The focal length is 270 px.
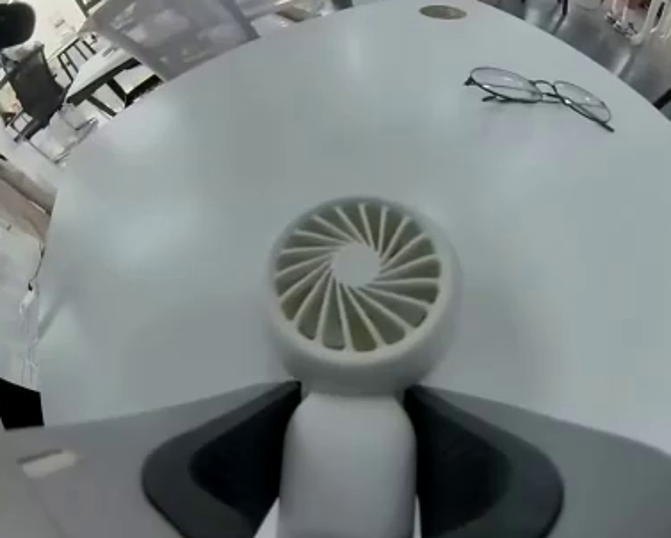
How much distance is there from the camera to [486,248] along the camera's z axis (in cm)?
12.4

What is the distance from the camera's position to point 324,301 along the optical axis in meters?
0.088

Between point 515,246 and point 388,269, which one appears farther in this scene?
point 515,246

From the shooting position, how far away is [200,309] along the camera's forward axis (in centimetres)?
14.0

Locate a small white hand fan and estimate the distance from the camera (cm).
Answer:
[356,271], 9.3 cm

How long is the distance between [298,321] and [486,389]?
8.6 centimetres

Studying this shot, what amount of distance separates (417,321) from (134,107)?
403 millimetres

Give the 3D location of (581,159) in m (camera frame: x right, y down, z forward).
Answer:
(0.167, -0.074, 0.132)

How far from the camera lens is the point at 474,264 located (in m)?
0.122

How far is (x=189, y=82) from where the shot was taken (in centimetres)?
25.6

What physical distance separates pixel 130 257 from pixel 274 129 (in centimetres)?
14.0

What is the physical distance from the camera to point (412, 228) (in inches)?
3.80

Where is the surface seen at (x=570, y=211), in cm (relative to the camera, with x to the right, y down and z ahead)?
(13.6, -3.3, 12.1)

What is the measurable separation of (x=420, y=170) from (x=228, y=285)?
129 mm

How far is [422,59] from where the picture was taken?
7.78 inches

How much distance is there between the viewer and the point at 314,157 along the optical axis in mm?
168

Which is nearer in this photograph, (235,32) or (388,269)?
(388,269)

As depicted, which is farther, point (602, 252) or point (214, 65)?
point (214, 65)
